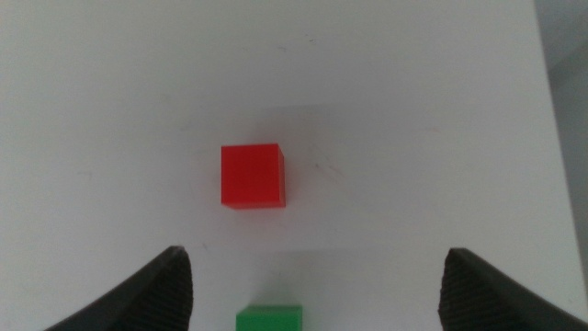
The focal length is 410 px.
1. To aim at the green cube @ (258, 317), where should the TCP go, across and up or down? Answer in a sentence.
You'd go 3.6 cm left and 15.7 cm down.
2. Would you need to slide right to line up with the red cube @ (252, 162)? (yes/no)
no
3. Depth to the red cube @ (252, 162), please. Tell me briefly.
Estimated at 34.4 cm.
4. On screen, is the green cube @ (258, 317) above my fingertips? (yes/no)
No.
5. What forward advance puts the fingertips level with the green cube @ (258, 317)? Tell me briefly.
16.9 cm along the approach axis.
